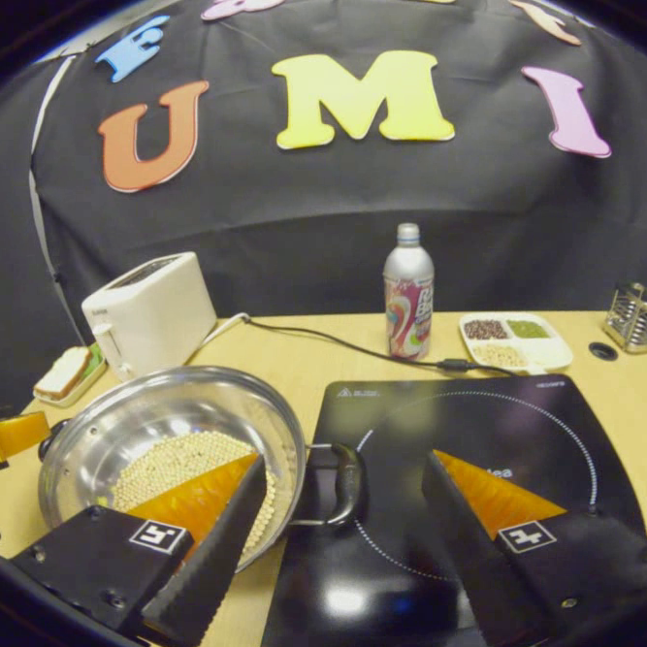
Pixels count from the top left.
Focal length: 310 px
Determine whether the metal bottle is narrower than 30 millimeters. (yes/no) No
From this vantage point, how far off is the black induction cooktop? 243 millimeters
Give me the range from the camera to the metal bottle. 380 millimeters
